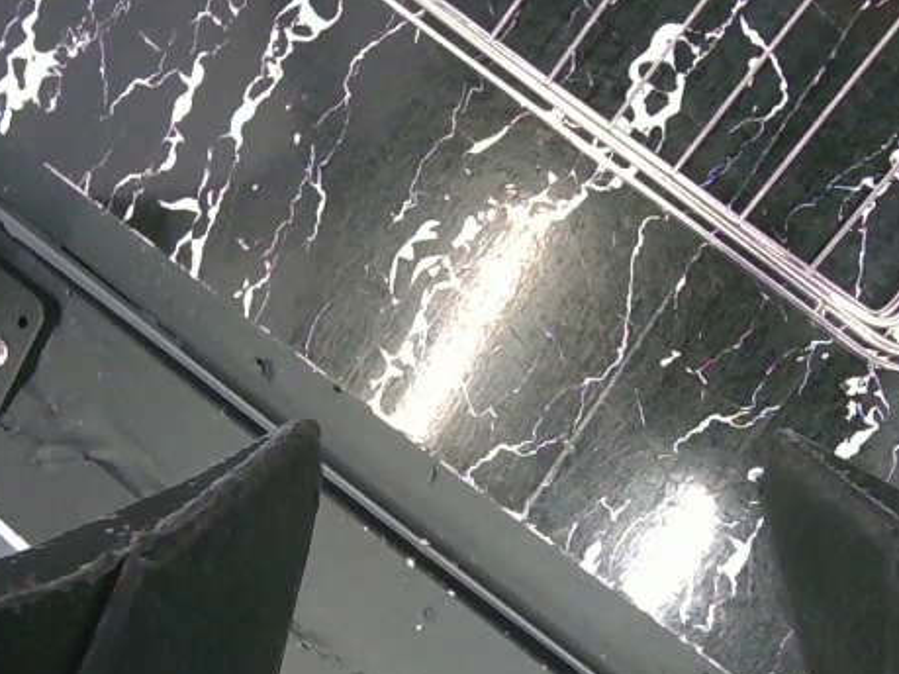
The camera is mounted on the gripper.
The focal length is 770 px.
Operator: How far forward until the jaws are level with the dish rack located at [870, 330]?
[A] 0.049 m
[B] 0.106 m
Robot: B
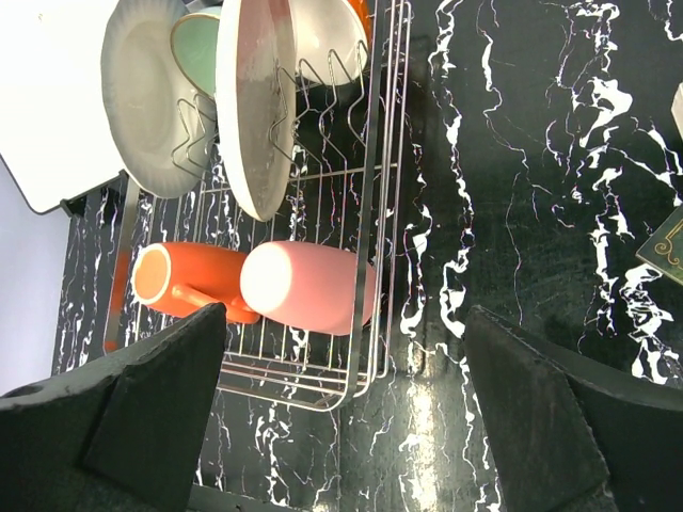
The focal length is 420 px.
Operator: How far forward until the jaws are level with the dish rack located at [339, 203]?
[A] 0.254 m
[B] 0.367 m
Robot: A
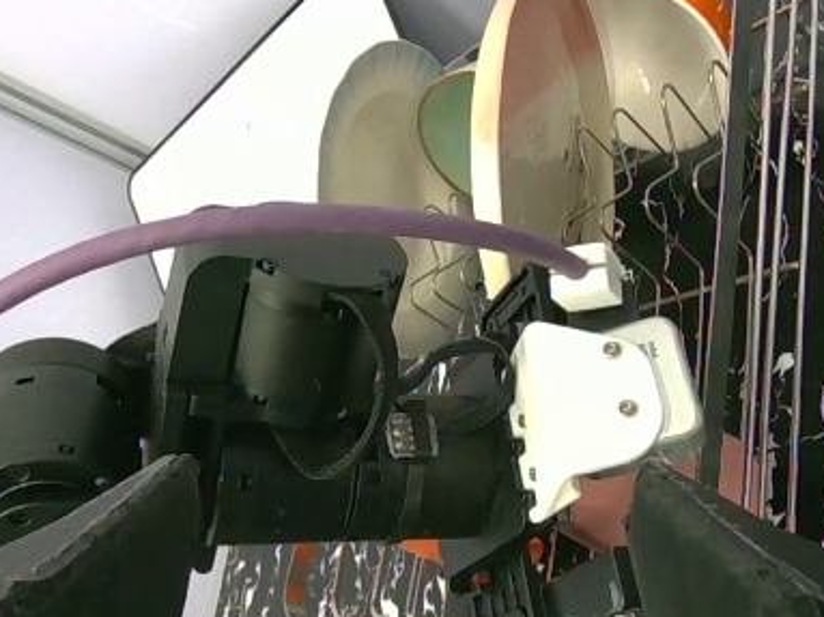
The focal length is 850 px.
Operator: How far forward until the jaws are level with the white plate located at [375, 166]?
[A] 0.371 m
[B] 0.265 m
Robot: A
